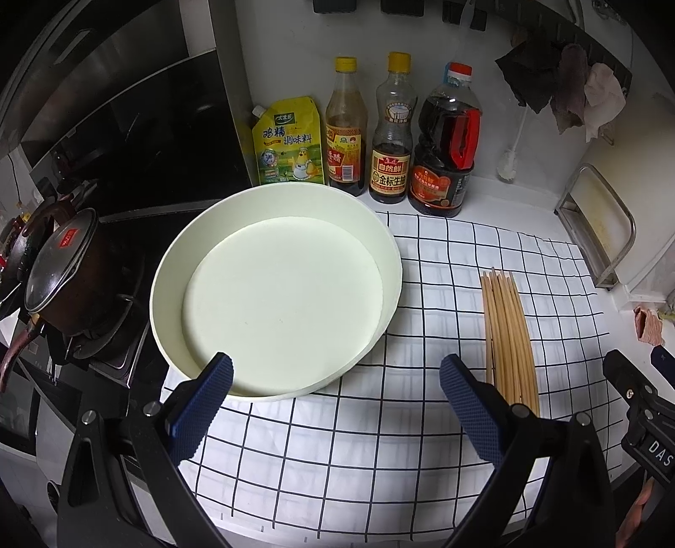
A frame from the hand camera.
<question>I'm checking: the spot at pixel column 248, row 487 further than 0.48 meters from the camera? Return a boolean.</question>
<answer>false</answer>
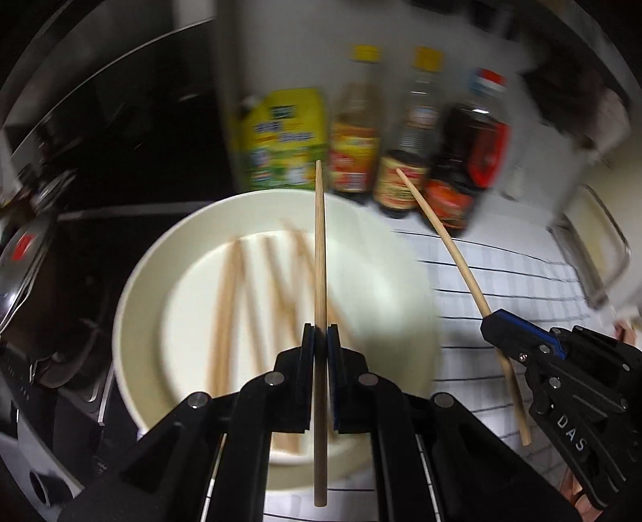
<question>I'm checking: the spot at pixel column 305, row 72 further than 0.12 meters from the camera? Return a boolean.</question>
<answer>true</answer>
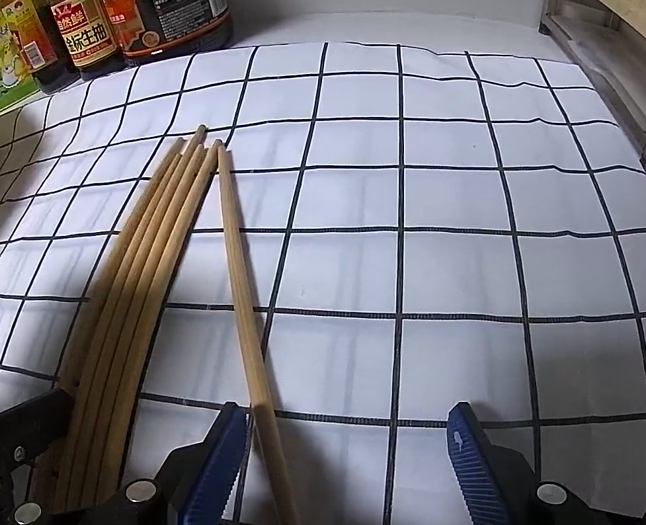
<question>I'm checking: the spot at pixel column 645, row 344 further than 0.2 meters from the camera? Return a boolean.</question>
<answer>false</answer>
